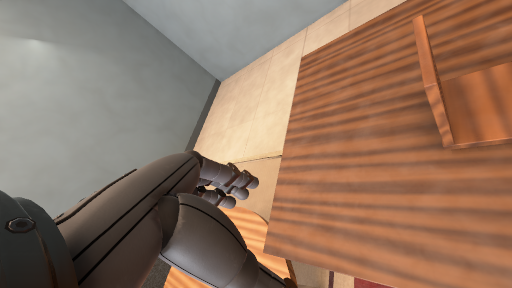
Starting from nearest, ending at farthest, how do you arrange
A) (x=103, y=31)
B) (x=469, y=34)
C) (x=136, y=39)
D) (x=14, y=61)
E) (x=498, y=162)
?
(x=498, y=162), (x=469, y=34), (x=14, y=61), (x=103, y=31), (x=136, y=39)

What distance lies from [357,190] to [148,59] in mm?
3479

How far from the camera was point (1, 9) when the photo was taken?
2.105 m

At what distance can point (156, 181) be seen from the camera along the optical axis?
79 mm

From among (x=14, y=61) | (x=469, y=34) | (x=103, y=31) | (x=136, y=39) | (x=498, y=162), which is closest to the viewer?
(x=498, y=162)

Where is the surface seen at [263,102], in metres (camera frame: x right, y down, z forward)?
(0.091, -0.502, 2.509)

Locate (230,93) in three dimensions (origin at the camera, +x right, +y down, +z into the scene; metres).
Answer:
(-0.416, -0.824, 3.387)

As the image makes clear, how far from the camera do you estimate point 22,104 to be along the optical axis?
2.094m

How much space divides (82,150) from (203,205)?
3006 millimetres

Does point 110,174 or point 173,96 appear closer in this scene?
point 110,174

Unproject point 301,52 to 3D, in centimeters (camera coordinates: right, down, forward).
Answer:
(54.0, -108.6, 246.2)

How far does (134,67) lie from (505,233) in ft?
11.621

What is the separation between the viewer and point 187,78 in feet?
11.430

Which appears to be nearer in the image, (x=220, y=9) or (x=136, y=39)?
(x=220, y=9)

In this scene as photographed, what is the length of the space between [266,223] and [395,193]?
0.724 m

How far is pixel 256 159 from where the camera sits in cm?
203.6

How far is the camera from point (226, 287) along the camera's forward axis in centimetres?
8.1

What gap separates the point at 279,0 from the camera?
8.120 ft

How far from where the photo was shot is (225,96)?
3.477 m

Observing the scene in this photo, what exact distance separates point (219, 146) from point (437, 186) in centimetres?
253.4

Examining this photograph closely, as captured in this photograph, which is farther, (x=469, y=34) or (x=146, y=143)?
(x=146, y=143)

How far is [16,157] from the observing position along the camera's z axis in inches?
78.95

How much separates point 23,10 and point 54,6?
29.3 cm
